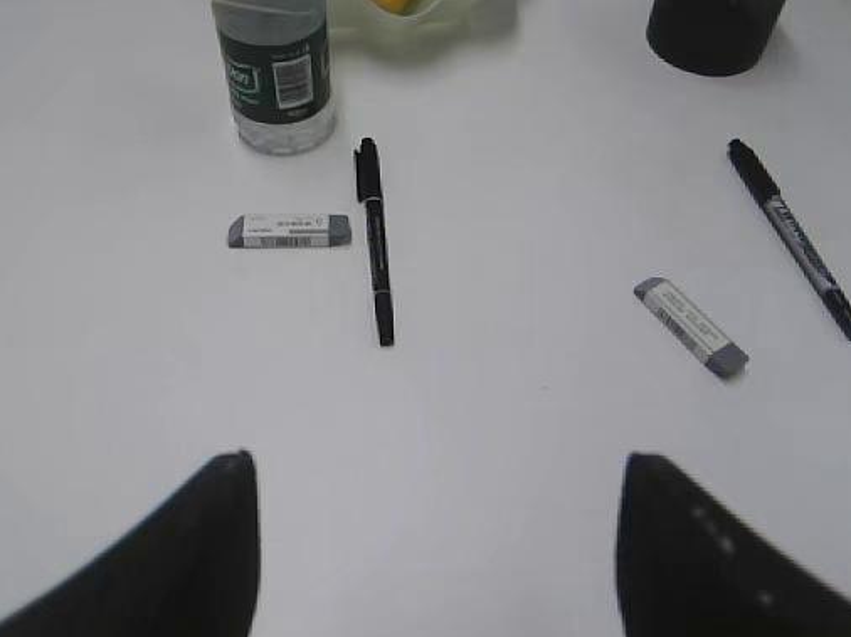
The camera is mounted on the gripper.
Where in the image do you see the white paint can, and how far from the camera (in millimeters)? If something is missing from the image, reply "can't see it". can't see it
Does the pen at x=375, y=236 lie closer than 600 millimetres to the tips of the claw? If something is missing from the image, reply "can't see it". yes
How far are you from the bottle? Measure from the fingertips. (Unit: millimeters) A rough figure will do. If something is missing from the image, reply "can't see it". roughly 354 millimetres
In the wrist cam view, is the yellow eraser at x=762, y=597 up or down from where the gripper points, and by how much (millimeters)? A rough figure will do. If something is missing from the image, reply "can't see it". can't see it
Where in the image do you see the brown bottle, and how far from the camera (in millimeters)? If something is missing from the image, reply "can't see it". can't see it
